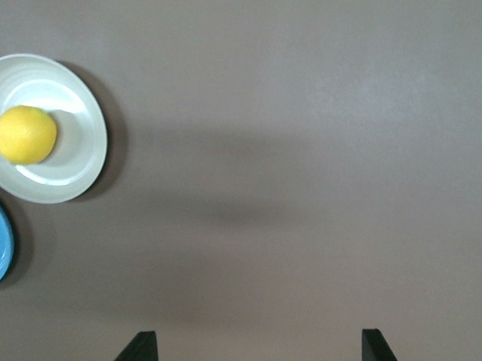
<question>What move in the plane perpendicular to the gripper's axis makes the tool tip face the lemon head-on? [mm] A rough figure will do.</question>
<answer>315 millimetres to the left / 120 millimetres up</answer>
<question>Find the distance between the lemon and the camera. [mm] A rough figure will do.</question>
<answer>roughly 438 millimetres</answer>
